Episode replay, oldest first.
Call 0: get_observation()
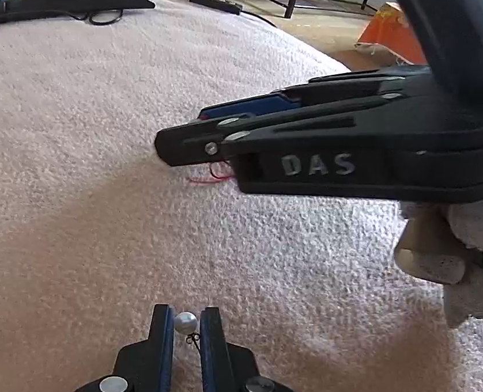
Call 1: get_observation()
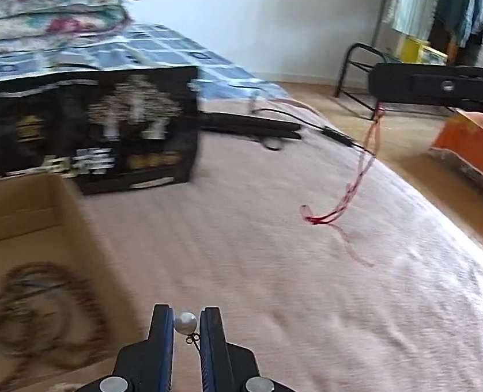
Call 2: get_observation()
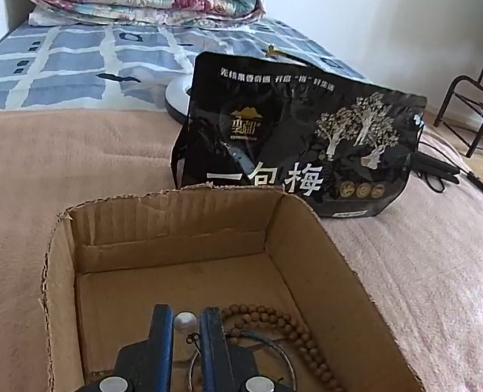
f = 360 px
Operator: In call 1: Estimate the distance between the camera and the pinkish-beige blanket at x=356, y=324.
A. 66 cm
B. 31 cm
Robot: B
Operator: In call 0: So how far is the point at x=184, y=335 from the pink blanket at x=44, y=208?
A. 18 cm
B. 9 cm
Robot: B
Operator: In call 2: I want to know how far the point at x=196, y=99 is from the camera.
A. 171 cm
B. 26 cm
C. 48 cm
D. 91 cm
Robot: B
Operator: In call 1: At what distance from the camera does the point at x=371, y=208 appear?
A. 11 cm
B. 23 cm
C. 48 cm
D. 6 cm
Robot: C
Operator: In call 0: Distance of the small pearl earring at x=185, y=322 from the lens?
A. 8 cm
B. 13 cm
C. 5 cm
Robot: B
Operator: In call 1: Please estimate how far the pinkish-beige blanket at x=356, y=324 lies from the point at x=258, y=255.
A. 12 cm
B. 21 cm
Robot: A
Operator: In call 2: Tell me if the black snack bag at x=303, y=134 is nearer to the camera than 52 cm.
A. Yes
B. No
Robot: A
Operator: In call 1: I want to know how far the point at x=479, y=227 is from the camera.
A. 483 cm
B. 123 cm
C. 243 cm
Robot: B
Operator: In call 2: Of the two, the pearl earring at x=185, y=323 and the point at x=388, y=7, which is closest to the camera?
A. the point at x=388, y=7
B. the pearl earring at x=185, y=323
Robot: B
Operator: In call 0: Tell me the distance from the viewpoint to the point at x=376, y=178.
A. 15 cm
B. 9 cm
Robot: B
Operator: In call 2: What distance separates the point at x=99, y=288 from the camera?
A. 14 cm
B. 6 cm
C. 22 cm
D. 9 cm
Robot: C
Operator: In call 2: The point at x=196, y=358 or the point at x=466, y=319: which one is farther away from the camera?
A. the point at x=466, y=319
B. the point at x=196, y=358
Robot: A
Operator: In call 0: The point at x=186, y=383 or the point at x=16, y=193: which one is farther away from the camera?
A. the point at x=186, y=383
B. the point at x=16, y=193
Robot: B
